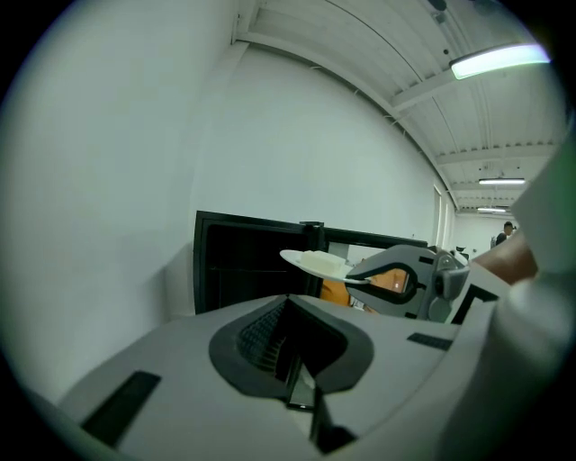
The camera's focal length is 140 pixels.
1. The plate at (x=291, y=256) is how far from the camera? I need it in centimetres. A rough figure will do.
The camera is 22 centimetres from the plate at (x=291, y=256).
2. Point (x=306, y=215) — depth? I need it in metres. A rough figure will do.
Its depth is about 0.97 metres.
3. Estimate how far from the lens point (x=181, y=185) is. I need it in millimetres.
The camera is 654 millimetres from point (x=181, y=185).
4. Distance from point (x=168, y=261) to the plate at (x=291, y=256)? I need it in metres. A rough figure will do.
Straight line: 0.86 metres.
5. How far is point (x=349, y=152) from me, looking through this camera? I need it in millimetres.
1072 millimetres from the camera.
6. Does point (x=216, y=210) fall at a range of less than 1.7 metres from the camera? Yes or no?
Yes.
